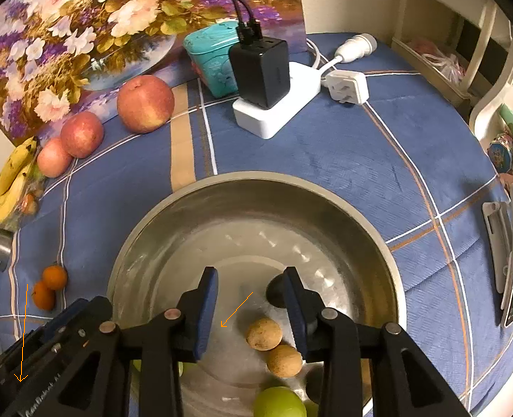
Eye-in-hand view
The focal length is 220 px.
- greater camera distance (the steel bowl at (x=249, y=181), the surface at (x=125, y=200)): the surface at (x=125, y=200)
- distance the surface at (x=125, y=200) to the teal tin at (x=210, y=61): 0.19 metres
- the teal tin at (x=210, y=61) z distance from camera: 0.21 metres
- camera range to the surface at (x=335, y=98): 0.23 metres
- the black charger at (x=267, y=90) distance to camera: 0.18 metres
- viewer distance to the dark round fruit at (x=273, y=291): 0.16 metres
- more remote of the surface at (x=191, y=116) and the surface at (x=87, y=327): the surface at (x=191, y=116)
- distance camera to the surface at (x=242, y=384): 0.13 metres
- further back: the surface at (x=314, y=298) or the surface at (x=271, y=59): the surface at (x=271, y=59)
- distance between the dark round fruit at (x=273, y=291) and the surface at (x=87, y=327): 0.14 metres
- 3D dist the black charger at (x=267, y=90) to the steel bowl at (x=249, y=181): 0.09 metres
